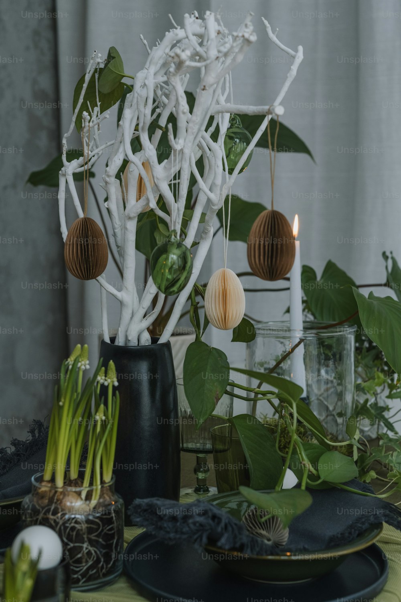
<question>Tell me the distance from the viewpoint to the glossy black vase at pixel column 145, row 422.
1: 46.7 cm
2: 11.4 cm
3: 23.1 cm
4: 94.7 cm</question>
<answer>4</answer>
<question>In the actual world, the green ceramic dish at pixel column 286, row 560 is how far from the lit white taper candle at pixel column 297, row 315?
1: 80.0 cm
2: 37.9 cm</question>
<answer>2</answer>
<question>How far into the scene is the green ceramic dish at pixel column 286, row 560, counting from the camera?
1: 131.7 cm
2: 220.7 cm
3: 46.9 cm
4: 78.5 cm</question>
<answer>4</answer>
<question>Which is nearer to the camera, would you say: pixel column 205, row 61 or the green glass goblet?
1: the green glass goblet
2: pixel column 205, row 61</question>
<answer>2</answer>
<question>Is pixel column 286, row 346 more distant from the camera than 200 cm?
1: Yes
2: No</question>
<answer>2</answer>
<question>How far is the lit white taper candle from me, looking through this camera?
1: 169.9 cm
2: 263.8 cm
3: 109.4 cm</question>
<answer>3</answer>
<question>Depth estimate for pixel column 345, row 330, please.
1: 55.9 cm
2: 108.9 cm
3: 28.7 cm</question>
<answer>2</answer>
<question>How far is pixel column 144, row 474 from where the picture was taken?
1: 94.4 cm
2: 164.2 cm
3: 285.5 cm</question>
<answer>1</answer>
